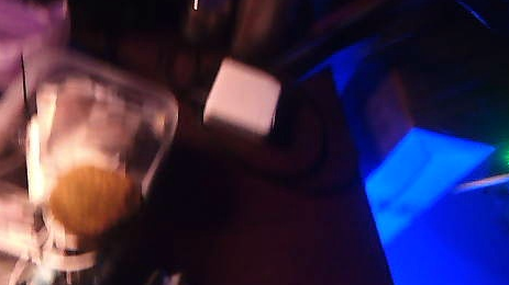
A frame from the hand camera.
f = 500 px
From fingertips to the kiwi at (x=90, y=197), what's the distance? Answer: approximately 28.8 cm
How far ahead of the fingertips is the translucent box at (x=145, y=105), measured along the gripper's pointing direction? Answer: approximately 32.1 cm
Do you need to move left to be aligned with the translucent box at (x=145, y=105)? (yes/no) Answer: yes
